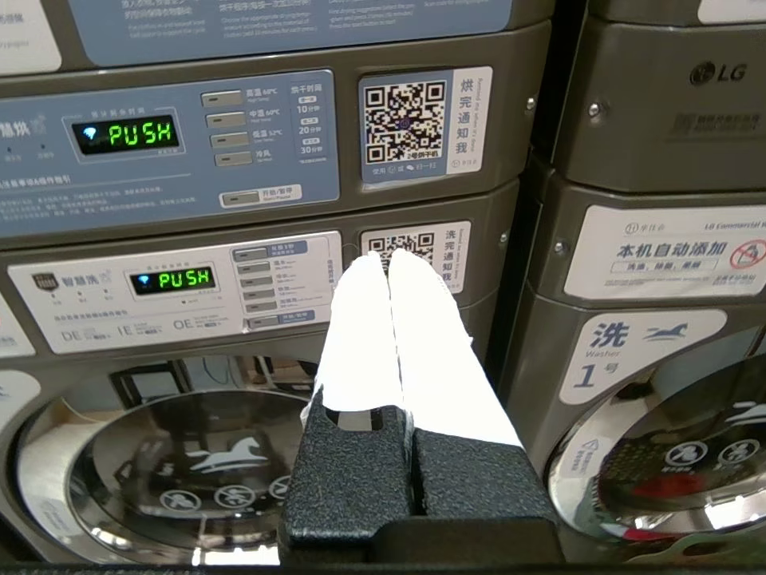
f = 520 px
1. Planning a pinch grasp: is the QR sticker at pixel (403, 106) narrower than the 1 inch finger gap? Format: JSON
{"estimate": false}
2. Next, the distance between the QR sticker at pixel (403, 106) and the dryer at pixel (677, 398). Give it in inches. Format: JSON
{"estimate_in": 20.4}
